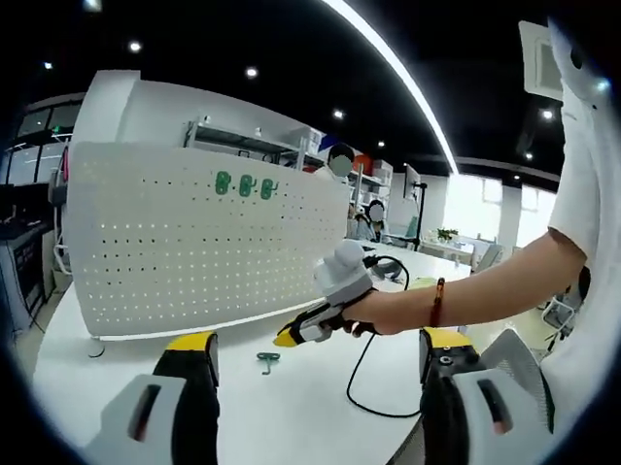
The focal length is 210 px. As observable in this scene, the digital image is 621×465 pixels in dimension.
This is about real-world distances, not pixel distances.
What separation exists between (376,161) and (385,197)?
38.84 inches

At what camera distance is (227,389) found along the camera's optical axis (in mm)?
235

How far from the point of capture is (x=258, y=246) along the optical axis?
17.52 inches

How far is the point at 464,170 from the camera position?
170.79 inches

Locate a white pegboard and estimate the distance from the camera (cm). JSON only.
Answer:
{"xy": [194, 243], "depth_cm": 34.4}

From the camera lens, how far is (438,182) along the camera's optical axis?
16.392 ft

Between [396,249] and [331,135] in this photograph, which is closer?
[396,249]

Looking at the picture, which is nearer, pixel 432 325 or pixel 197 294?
pixel 432 325

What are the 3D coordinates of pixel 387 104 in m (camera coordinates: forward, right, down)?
(2.864, 1.303, -2.221)

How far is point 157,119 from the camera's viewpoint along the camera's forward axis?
1771mm

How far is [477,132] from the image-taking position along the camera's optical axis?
2591mm

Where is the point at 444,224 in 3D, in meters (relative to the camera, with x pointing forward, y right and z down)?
(4.865, 3.736, -0.240)

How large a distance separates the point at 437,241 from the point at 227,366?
389.1cm

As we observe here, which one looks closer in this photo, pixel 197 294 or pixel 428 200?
pixel 197 294

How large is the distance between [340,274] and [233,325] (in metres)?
0.32

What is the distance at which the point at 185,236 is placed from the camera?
32.8 cm

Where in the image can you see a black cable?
(350,388)

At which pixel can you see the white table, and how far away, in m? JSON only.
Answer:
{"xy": [291, 408], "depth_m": 0.222}

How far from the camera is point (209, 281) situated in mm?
375

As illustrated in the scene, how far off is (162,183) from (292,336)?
331 millimetres
